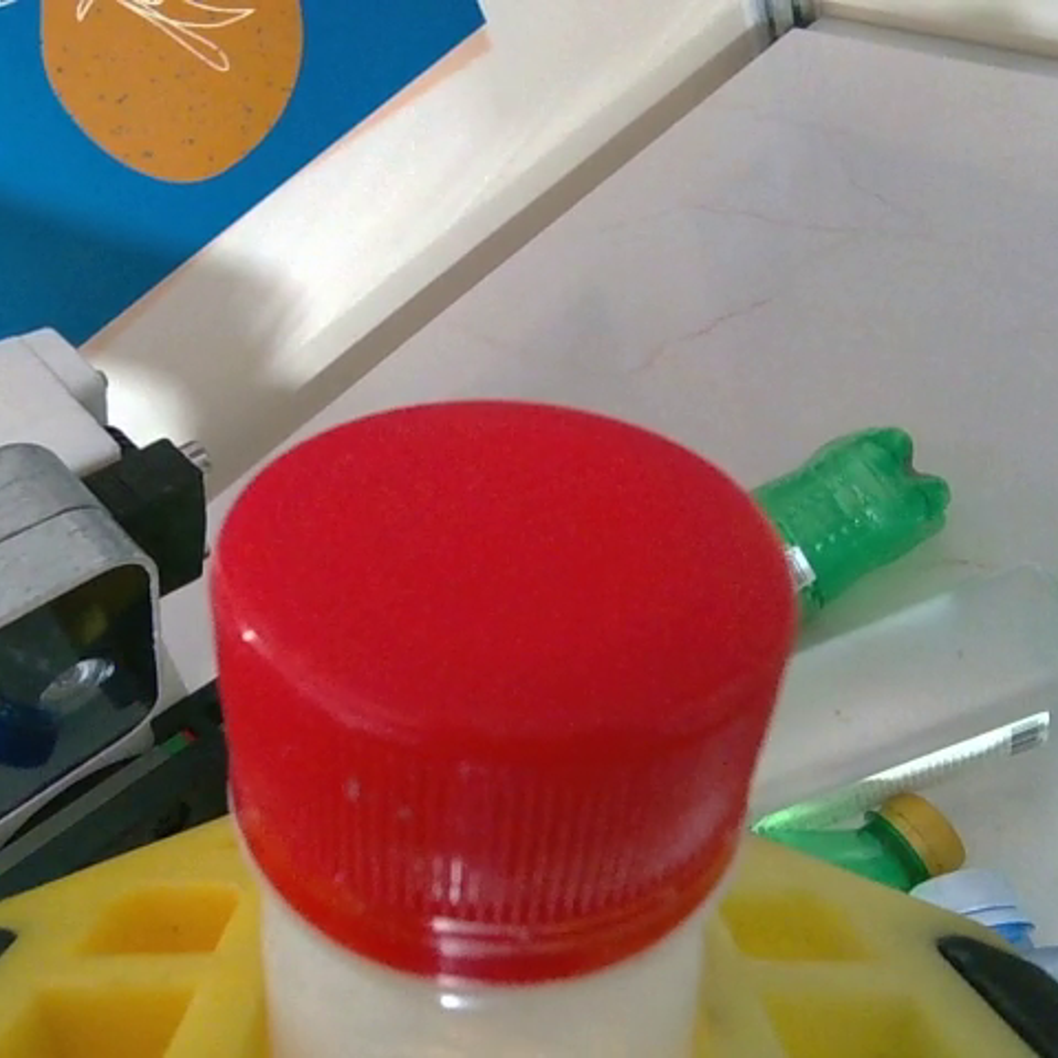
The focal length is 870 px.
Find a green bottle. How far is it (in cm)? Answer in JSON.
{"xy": [856, 508], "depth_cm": 35.8}
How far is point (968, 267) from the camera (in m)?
0.470
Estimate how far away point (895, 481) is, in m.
0.357
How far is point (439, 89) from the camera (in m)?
0.619
